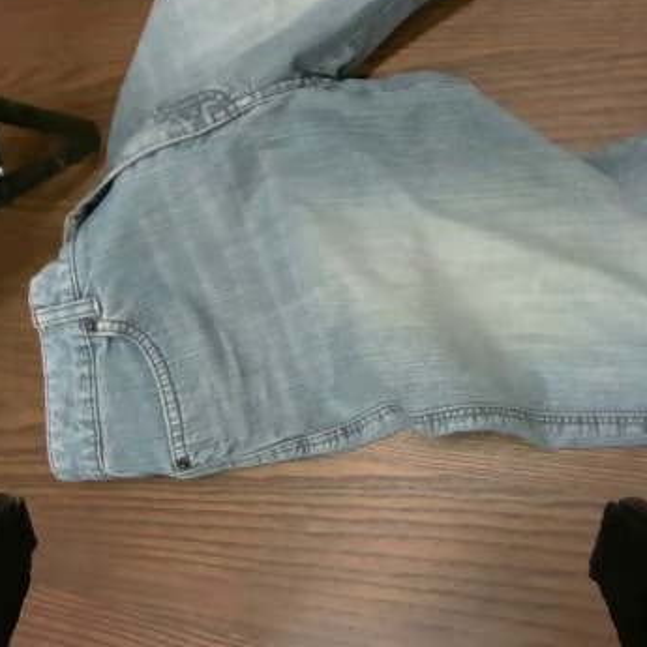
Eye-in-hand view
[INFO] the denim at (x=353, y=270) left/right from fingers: 24 mm to the right
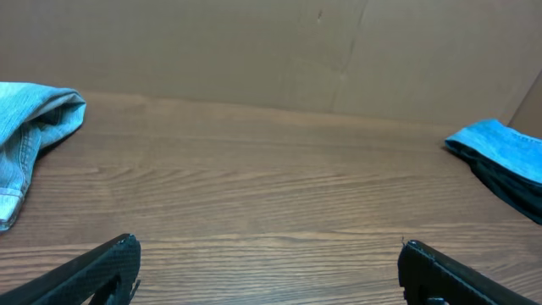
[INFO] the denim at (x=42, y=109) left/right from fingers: 281 mm to the left
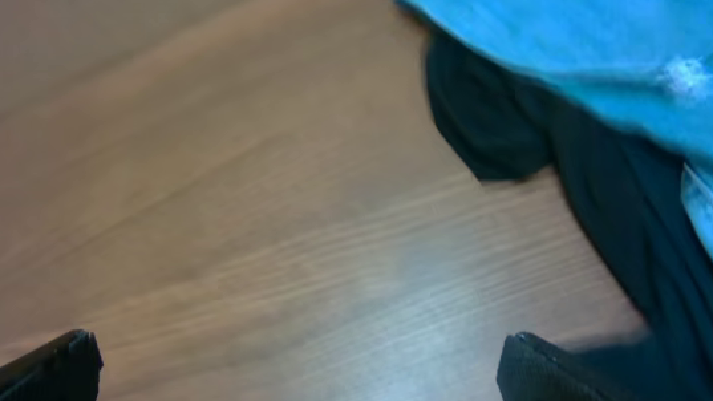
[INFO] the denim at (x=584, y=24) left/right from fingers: 218 mm to the right
